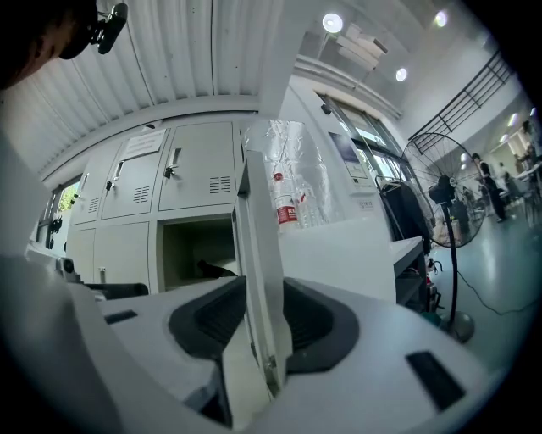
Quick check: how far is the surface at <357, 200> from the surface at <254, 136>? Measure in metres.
1.115 metres

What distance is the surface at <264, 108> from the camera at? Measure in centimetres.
115.2 centimetres

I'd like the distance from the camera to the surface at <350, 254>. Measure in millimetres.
343 millimetres

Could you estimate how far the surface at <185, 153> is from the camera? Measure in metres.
0.417 metres

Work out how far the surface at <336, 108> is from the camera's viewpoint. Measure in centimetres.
228.1 centimetres

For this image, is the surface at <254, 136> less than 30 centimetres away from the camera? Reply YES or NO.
NO

